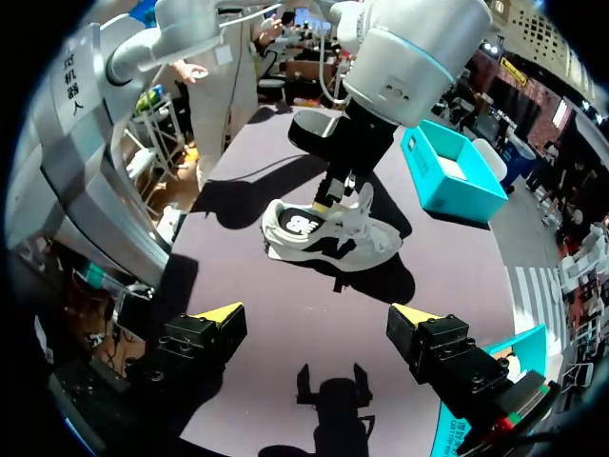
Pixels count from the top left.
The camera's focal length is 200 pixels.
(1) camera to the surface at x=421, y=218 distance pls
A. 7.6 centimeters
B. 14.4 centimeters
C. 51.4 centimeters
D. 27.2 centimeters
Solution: C. 51.4 centimeters
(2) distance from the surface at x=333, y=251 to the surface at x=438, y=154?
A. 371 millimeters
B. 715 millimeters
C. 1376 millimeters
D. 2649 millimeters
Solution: B. 715 millimeters
